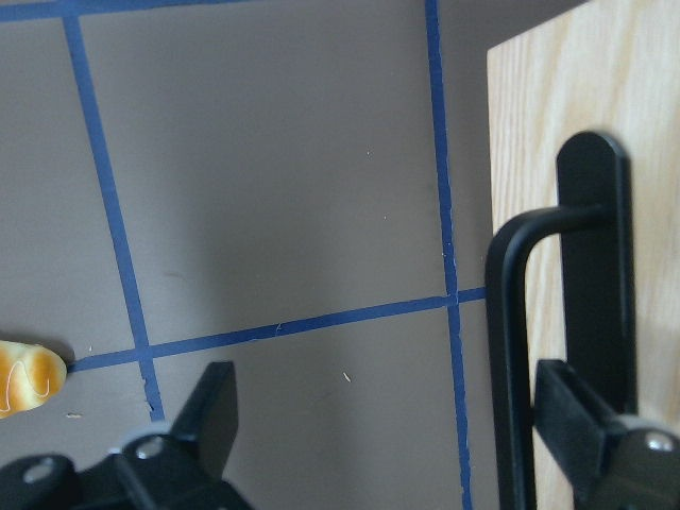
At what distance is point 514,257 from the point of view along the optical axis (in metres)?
0.136

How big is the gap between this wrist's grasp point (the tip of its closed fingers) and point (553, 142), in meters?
0.104

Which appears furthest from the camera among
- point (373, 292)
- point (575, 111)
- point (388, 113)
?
point (373, 292)

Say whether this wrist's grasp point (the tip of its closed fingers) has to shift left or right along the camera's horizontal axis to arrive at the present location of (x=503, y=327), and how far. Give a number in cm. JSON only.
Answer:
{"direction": "right", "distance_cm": 3.1}

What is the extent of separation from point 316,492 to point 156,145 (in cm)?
29.6

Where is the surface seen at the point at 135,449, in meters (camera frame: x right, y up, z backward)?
(-0.042, -0.038, -0.097)

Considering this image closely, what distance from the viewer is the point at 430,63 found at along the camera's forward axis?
1.160 ft

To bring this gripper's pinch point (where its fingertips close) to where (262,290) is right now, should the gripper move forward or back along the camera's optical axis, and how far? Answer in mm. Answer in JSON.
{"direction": "forward", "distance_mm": 207}

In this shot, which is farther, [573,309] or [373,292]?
[373,292]

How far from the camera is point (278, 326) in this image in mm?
373

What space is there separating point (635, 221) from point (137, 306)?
0.316m

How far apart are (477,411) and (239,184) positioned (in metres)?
0.267

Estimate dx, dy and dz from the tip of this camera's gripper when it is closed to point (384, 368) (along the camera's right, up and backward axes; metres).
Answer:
(0.017, -0.052, -0.235)

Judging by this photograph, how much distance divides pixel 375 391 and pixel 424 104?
0.223 metres

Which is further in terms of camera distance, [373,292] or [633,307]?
[373,292]

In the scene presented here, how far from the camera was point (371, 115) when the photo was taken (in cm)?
35.4

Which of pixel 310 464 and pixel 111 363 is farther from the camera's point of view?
pixel 310 464

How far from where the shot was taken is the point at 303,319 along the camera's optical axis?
37.5 centimetres

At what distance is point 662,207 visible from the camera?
141mm

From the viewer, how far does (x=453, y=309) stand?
1.291ft

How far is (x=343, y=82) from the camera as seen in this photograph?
1.138 feet

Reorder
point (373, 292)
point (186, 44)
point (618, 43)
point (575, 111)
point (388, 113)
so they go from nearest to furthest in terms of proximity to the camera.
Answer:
point (618, 43) < point (575, 111) < point (186, 44) < point (388, 113) < point (373, 292)

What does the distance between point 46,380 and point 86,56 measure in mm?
214

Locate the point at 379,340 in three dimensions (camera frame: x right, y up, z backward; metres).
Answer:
(0.024, -0.068, -0.388)

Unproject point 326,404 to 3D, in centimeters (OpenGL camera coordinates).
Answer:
(-1.7, -11.9, -39.2)

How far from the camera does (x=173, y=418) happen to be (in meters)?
0.374

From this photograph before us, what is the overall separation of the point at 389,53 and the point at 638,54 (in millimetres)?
228
